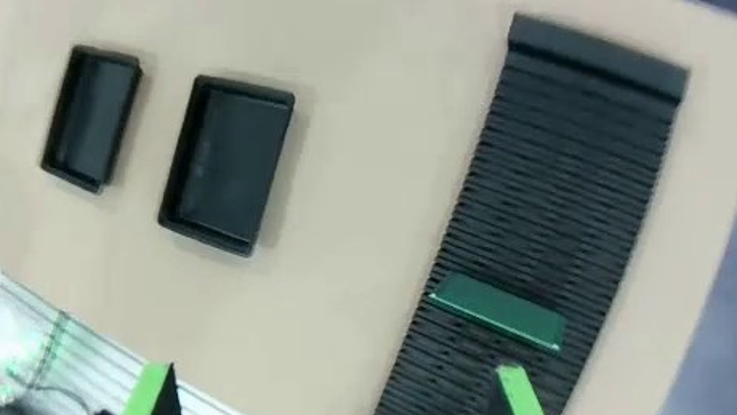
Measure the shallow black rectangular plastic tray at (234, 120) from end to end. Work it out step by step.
True span ≈ 18.9 cm
Edge pixels: (202, 241), (247, 83)
Apparent span = √((247 - 202)² + (241 - 83)²) = 164 px
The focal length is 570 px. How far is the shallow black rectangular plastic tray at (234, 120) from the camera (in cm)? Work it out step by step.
Distance = focal length × true span / apparent span = 570 × 18.9 / 164 = 65.7 cm
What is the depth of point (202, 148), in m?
0.685
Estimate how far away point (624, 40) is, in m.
0.504
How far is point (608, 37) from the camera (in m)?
0.511
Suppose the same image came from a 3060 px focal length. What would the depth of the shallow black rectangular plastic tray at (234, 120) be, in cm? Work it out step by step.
Distance = focal length × true span / apparent span = 3060 × 18.9 / 164 = 352.6 cm
